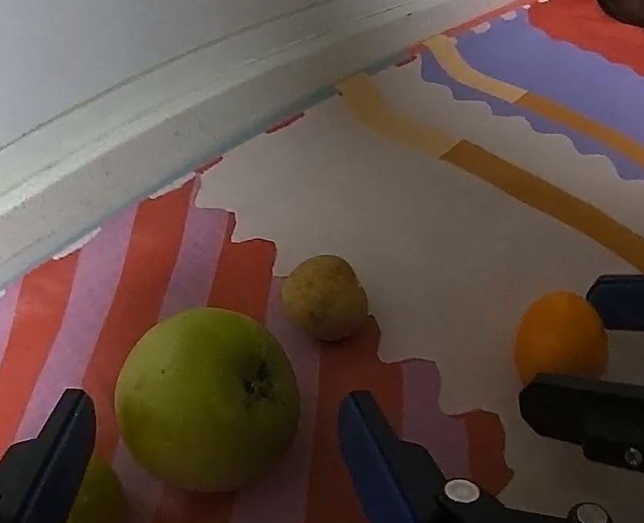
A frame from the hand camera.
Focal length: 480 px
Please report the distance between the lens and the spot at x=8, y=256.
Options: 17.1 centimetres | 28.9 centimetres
17.1 centimetres
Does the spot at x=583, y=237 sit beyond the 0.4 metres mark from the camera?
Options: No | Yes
No
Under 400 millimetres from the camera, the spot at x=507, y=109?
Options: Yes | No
Yes
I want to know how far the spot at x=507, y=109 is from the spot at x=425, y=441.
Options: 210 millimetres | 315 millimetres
210 millimetres
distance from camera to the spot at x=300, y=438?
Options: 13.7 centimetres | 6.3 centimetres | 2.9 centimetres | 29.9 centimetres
13.7 centimetres
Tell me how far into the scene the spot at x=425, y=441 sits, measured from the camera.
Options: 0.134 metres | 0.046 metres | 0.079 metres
0.134 metres
